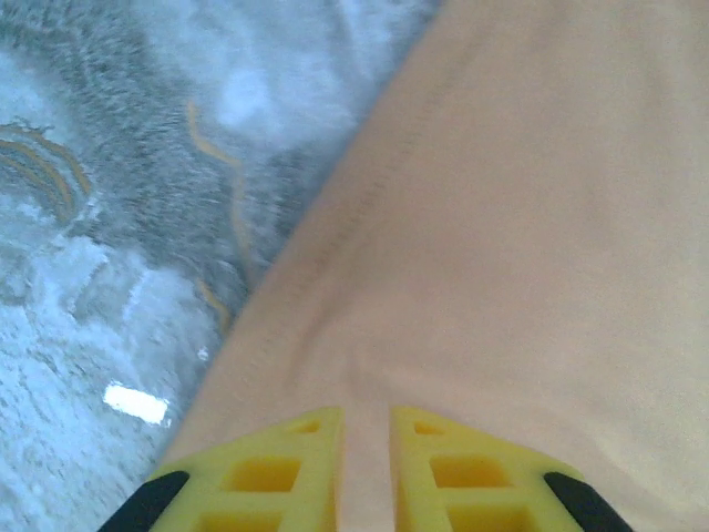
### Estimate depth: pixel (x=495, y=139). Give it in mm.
120 mm

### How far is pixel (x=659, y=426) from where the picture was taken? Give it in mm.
148 mm

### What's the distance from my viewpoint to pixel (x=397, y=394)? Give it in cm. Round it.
13 cm

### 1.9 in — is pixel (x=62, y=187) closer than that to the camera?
nope

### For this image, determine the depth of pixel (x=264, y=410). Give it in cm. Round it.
13 cm

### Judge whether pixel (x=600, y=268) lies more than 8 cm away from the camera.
yep

